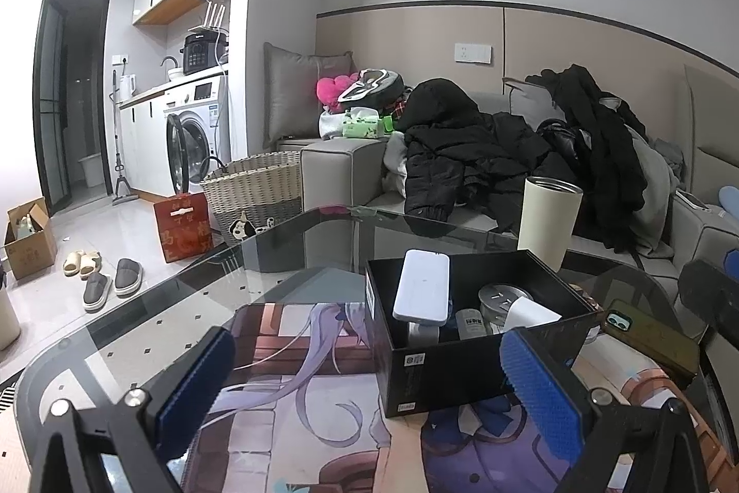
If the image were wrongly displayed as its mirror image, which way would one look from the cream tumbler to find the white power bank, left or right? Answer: right
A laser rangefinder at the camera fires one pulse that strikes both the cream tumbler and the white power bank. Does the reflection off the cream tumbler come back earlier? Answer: no
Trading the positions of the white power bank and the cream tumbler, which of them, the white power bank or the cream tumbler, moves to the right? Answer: the white power bank
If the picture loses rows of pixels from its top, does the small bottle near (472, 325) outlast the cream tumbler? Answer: yes
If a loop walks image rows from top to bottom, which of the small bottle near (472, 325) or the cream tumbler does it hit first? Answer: the cream tumbler
